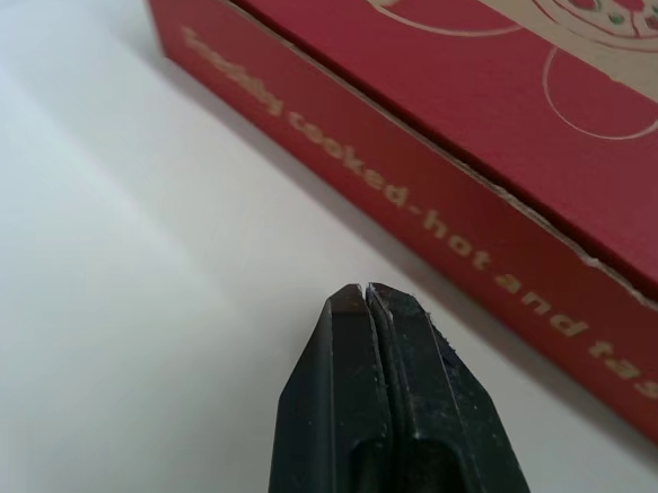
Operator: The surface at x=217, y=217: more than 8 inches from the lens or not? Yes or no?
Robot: no
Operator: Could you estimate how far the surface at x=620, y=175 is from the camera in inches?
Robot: 3.5
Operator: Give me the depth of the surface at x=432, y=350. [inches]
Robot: 2.7
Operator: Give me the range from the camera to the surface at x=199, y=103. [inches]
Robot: 6.1
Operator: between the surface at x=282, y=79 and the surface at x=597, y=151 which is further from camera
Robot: surface at x=282, y=79
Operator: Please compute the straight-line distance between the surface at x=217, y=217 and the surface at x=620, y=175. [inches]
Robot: 4.0
